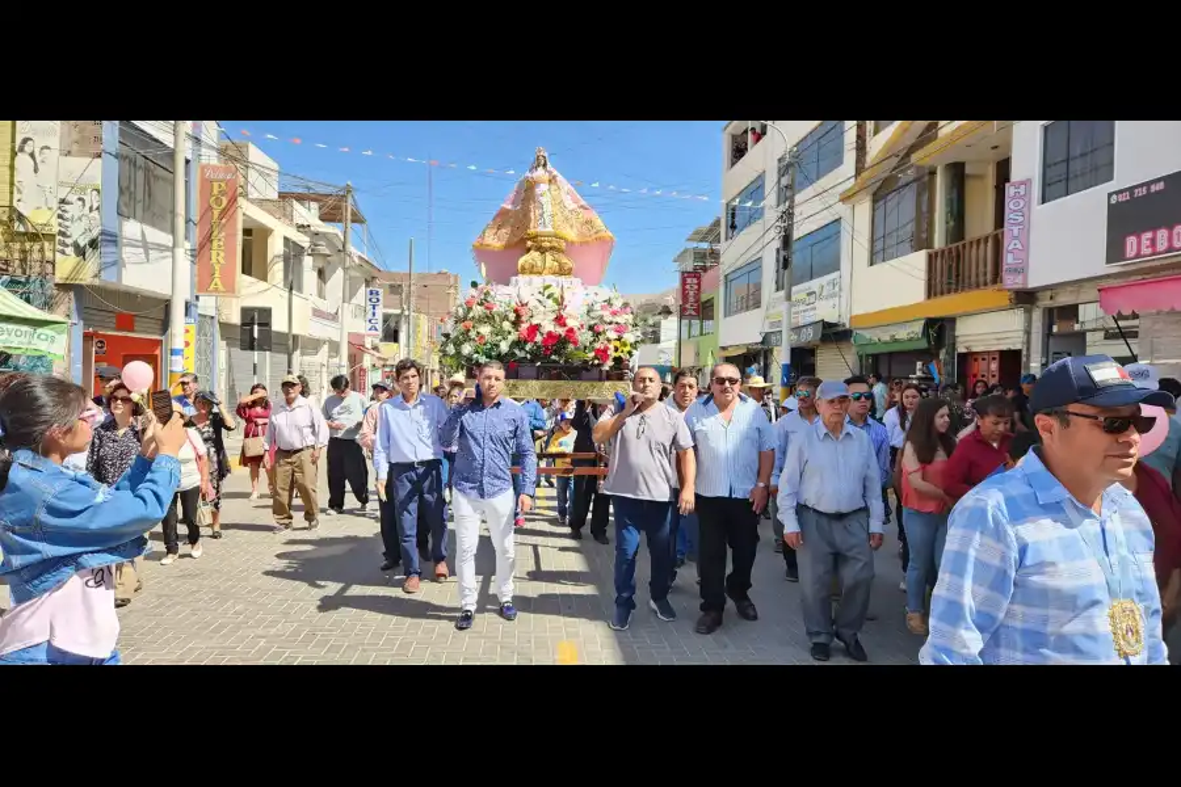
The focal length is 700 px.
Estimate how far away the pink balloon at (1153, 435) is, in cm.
350.4
